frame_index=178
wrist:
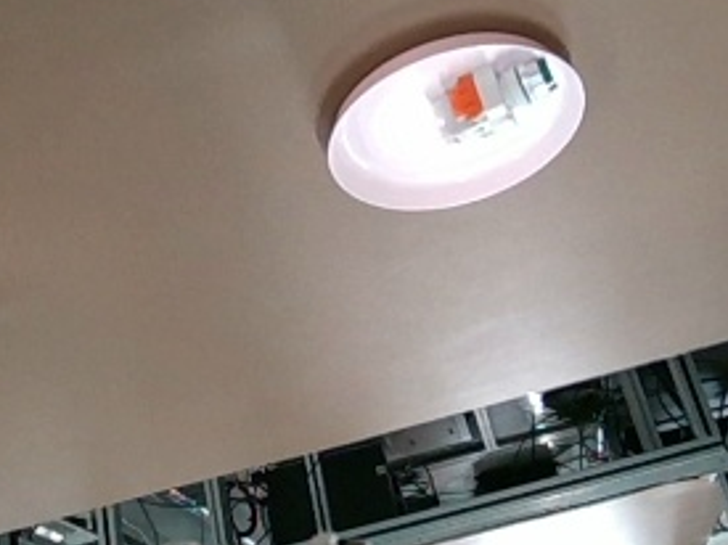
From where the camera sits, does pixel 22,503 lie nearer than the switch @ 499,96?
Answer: no
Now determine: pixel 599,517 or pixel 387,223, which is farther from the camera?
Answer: pixel 599,517
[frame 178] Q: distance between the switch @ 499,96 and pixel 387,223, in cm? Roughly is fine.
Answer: 18 centimetres
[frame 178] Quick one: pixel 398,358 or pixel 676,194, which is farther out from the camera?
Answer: pixel 398,358
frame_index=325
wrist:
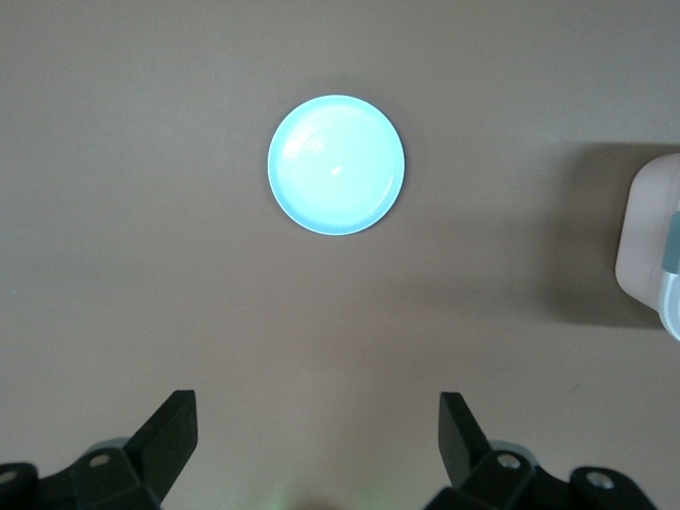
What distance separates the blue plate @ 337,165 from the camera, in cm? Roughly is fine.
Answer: 57 centimetres
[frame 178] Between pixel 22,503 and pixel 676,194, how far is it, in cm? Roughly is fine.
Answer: 84 centimetres
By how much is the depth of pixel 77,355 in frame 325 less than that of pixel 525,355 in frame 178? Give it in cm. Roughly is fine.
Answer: 47 centimetres
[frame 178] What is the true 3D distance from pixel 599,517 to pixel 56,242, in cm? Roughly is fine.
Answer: 142 centimetres
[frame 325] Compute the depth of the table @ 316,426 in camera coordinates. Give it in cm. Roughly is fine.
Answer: 66 centimetres
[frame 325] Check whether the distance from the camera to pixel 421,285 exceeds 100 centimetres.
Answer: no
